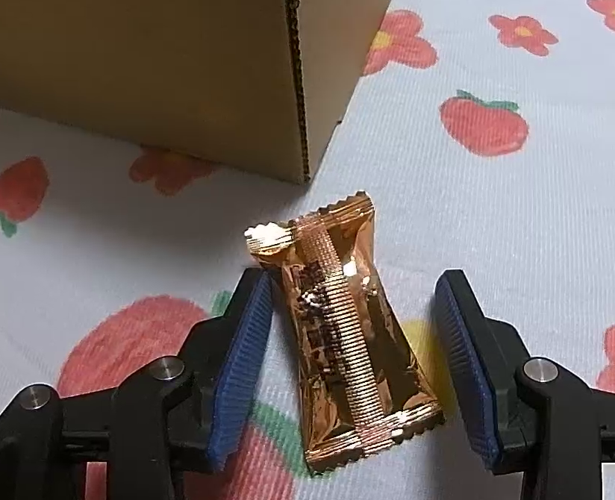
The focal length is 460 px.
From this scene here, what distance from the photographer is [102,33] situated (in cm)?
11.4

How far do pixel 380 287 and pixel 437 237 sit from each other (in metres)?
0.033

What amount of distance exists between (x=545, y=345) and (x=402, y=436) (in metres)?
0.049

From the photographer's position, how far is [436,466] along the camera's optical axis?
105mm

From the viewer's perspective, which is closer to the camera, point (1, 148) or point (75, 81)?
point (75, 81)

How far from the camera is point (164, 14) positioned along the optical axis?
10.1 centimetres

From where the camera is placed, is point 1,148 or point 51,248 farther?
point 1,148

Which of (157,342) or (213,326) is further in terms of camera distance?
(157,342)

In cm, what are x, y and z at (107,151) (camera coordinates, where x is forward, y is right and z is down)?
(16.6, -8.0, -3.5)

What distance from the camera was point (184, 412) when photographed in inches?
3.01

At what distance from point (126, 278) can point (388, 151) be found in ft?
0.322

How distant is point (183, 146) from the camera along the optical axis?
0.508ft

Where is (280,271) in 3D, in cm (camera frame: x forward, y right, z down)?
(11.8, -0.7, 0.6)

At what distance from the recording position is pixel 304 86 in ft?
0.370

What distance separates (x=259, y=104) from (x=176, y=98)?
29mm

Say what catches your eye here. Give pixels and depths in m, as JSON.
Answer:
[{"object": "copper foil packet", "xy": [348, 333], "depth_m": 0.111}]

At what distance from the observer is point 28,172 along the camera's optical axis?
0.539 ft

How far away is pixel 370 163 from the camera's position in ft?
0.504
